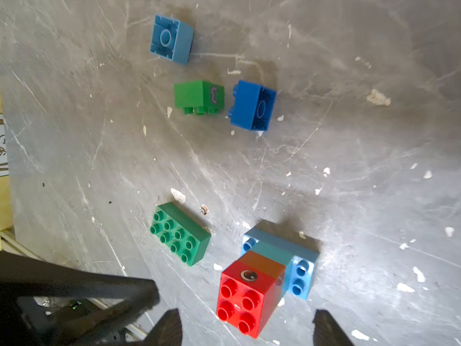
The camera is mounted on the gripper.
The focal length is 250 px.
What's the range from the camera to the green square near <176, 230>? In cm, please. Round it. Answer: Its depth is about 26 centimetres.
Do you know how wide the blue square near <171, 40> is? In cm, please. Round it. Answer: It's about 4 centimetres across.
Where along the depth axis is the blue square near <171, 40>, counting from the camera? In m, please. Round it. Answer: The depth is 0.22 metres.
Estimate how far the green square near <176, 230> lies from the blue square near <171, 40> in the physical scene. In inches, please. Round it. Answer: I'd say 7 inches.
